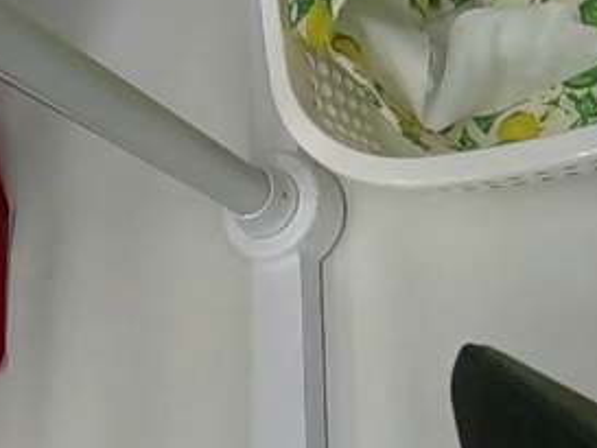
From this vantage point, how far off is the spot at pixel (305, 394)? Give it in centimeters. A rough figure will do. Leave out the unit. 40
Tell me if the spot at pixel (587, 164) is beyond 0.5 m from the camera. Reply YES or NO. NO
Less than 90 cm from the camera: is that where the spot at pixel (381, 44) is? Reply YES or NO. YES
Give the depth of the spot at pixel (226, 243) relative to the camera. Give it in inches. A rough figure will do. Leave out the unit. 18
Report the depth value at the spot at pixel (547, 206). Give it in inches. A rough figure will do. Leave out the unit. 16
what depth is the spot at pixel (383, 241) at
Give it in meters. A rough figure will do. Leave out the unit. 0.43
